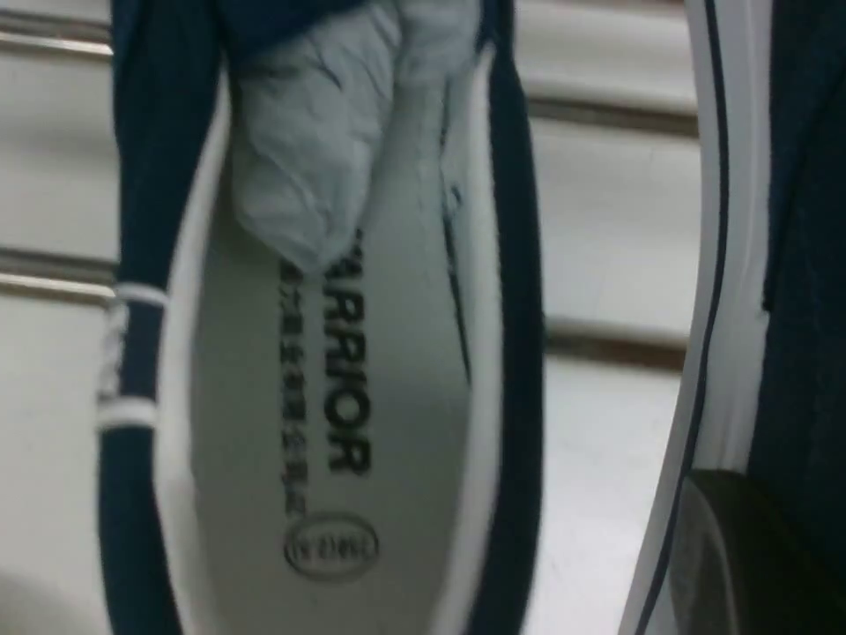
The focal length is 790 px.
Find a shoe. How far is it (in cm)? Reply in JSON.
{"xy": [322, 424], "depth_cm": 15.1}
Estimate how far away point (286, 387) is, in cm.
15.3
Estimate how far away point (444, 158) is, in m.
0.16
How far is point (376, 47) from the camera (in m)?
0.15
